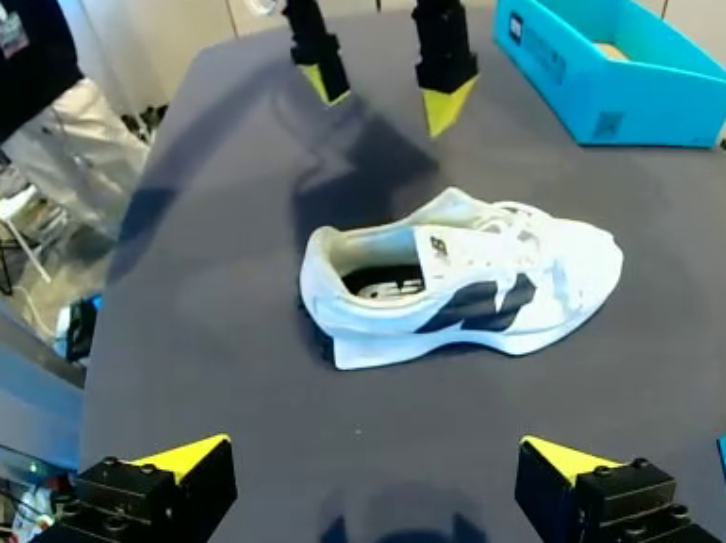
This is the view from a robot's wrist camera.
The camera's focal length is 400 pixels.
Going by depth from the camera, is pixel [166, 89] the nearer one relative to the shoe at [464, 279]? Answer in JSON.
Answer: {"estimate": false}
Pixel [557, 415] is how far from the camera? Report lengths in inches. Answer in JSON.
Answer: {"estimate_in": 11.4}
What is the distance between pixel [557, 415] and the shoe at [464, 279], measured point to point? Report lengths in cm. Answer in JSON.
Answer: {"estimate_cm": 15.0}
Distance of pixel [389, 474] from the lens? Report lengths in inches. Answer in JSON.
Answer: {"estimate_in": 11.2}
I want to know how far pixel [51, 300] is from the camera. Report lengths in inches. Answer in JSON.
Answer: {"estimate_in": 57.5}
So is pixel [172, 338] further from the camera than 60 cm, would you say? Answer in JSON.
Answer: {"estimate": false}
